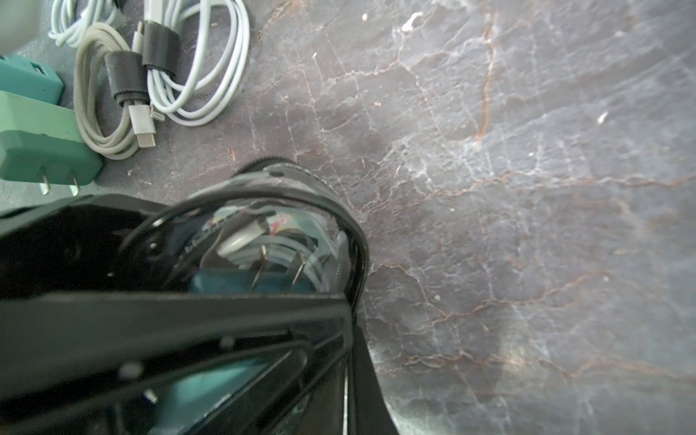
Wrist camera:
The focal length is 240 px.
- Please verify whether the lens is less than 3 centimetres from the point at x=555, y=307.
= No
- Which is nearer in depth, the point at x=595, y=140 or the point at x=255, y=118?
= point at x=595, y=140
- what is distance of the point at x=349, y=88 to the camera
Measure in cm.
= 10.7
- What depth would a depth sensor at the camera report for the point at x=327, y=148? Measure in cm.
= 11.1
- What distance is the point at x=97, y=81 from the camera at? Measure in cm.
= 16.8
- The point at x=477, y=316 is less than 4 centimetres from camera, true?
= No
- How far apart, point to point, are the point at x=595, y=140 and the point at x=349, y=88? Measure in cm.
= 8.9
